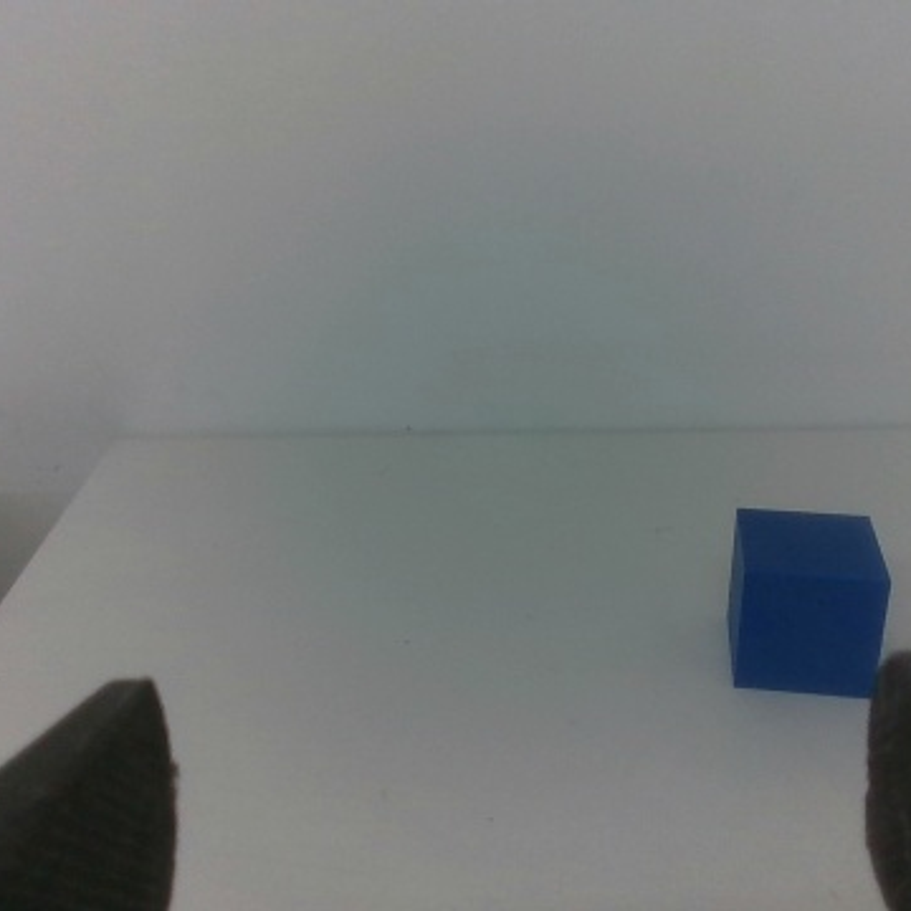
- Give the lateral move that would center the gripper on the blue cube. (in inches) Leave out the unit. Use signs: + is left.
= -4.3
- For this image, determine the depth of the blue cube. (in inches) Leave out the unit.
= 16.1
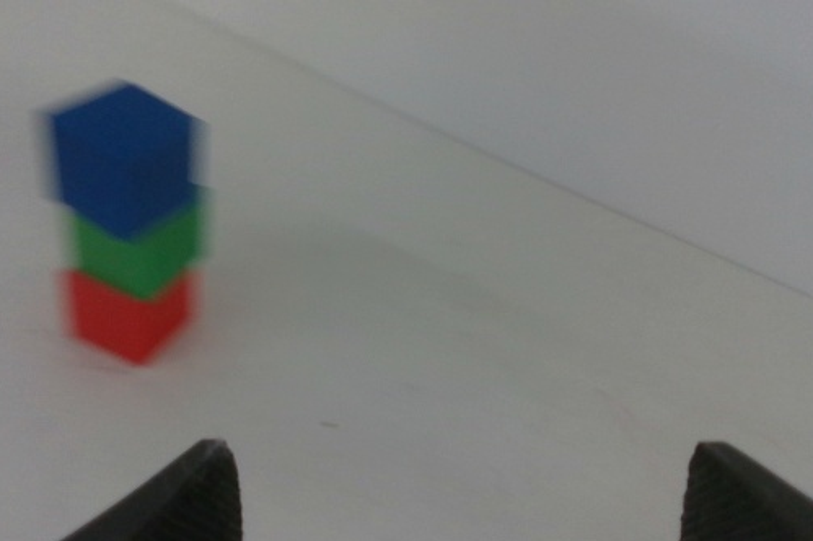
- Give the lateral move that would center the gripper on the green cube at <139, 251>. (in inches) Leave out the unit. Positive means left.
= +6.1
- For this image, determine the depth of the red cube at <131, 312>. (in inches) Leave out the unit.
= 16.1
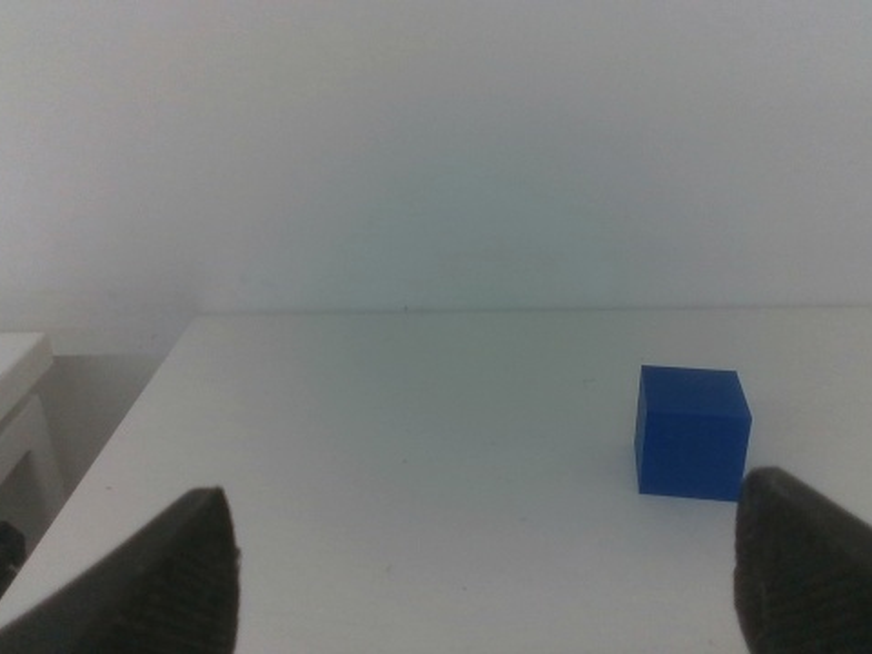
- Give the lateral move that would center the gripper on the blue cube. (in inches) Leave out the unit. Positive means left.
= -4.2
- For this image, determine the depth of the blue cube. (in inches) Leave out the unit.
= 16.1
